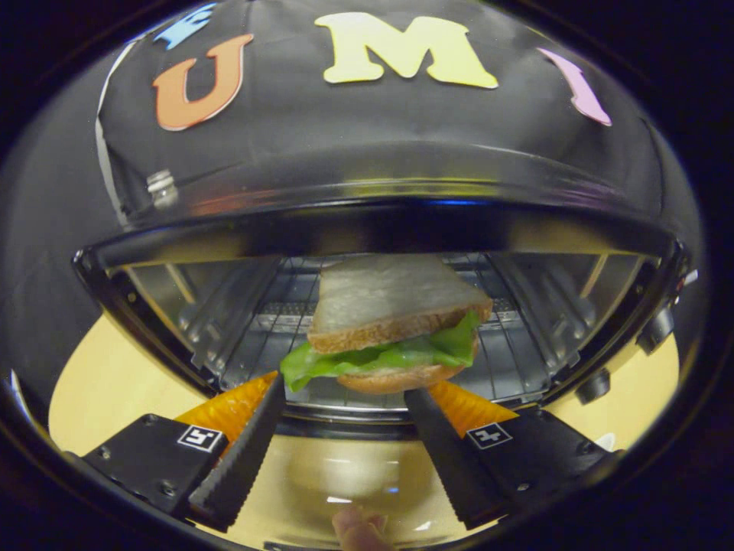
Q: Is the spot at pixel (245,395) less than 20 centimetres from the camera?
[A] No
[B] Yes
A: B
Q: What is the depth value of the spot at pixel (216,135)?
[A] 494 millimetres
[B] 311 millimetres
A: B
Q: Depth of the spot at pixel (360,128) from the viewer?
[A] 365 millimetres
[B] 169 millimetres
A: A
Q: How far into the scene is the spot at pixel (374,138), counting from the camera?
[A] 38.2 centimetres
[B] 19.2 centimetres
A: A
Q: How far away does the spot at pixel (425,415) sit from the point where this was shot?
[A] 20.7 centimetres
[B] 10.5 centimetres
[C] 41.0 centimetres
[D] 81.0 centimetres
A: B
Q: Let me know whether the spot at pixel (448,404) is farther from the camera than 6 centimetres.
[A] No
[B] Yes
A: B
